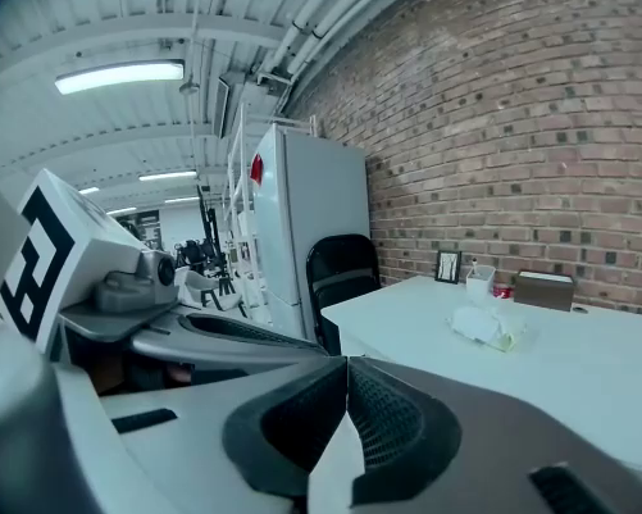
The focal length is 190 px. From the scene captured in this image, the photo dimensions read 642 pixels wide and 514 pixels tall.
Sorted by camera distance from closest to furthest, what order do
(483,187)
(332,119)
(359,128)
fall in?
(483,187)
(359,128)
(332,119)

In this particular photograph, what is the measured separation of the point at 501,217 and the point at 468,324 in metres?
0.516

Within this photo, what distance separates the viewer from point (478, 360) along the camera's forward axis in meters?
0.283

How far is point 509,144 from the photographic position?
0.460 meters

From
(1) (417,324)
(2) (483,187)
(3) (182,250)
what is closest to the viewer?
(1) (417,324)

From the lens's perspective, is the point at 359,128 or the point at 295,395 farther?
the point at 359,128

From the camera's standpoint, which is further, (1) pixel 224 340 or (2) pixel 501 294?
(2) pixel 501 294

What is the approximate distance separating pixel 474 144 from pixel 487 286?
0.583 m

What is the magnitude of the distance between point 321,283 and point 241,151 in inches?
42.34

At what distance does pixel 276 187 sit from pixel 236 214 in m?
1.383

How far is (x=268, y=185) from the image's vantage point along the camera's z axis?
3.030ft

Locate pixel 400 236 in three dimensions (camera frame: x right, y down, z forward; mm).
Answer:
(438, -118, 1012)

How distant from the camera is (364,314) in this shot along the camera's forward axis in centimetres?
59.7

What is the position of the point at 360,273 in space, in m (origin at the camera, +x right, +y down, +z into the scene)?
(0.218, 0.092, 1.050)

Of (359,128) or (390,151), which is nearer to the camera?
(390,151)

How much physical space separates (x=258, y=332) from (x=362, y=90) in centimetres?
152.2

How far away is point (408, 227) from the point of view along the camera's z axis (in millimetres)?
955

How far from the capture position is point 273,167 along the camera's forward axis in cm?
83.8

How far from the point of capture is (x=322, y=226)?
0.946 m

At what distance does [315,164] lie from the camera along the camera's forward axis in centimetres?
90.5

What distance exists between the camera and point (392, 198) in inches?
39.99

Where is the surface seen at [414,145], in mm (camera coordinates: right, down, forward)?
(454, -575, 833)

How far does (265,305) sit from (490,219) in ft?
5.035
